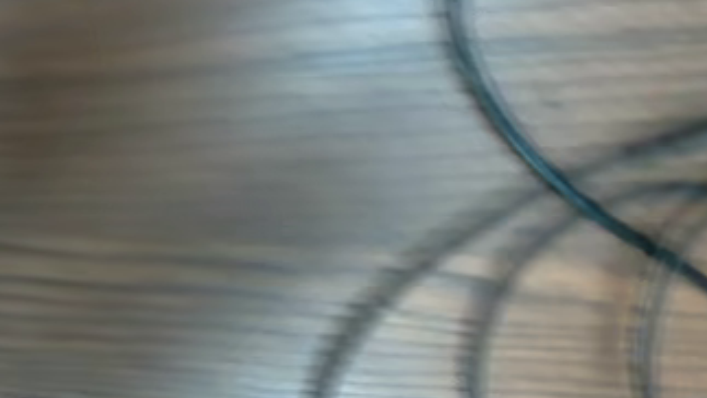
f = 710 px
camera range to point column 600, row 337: 9.8 inches
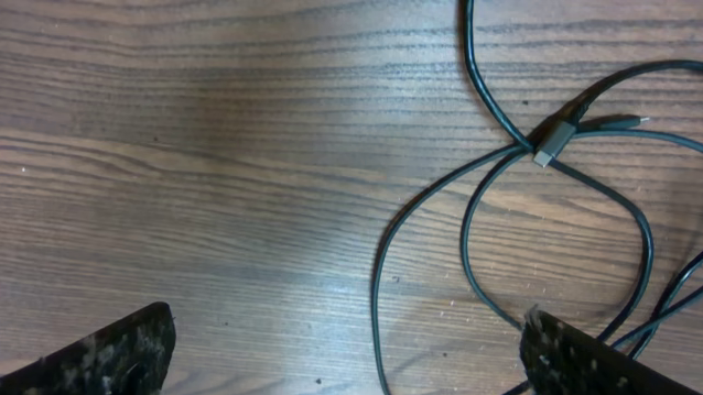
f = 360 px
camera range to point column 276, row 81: 7.6 inches
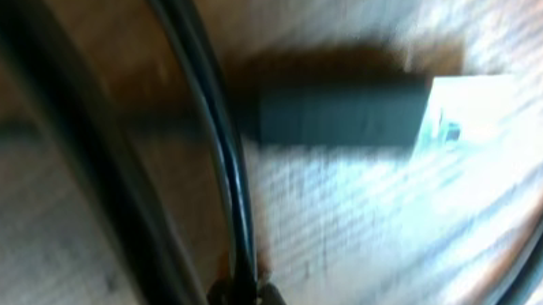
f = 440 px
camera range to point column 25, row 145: 2.8 inches
